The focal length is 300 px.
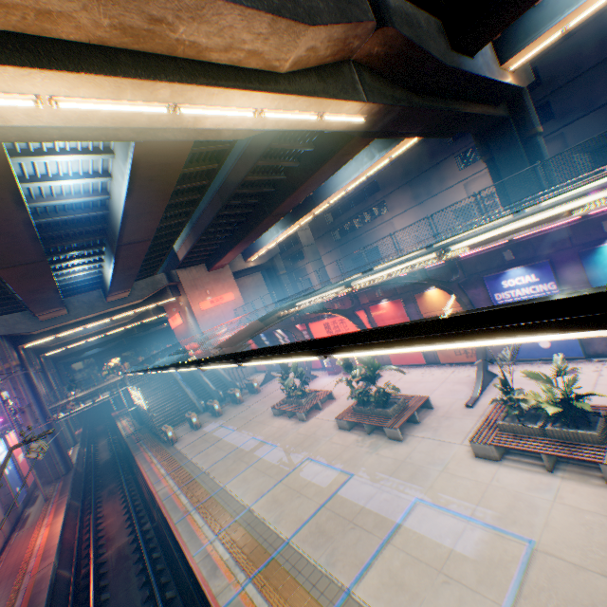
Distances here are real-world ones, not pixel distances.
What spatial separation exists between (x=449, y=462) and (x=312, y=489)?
5.09 m

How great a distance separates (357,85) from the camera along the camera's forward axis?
10.5 meters

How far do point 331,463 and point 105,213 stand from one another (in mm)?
17005

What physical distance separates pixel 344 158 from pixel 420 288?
9.31 m

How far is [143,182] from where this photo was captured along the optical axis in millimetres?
12633

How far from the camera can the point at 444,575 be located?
6875 mm

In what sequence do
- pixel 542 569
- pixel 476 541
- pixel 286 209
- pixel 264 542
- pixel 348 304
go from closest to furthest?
pixel 542 569 → pixel 476 541 → pixel 264 542 → pixel 348 304 → pixel 286 209

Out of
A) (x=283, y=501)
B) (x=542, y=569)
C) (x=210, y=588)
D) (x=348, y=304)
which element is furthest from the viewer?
(x=348, y=304)

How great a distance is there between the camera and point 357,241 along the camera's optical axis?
46375 millimetres

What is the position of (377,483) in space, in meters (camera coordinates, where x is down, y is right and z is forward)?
(6.27, 2.56, 10.59)

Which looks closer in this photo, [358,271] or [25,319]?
[358,271]

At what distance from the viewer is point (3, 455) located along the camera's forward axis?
66.5 ft

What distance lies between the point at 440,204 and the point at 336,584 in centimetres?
3640

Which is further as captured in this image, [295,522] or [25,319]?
[25,319]

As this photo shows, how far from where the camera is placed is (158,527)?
628 inches

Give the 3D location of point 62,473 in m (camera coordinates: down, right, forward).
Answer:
(15.19, -21.54, 27.08)

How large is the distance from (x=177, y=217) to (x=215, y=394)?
1819 centimetres

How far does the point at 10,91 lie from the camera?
540 centimetres

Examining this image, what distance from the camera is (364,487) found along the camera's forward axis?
34.8 feet

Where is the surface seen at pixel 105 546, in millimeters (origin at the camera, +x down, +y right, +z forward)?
(12693, -10318, 15836)

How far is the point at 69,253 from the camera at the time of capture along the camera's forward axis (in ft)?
64.0

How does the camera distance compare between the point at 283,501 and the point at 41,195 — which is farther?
the point at 41,195

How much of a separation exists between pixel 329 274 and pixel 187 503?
1669 inches
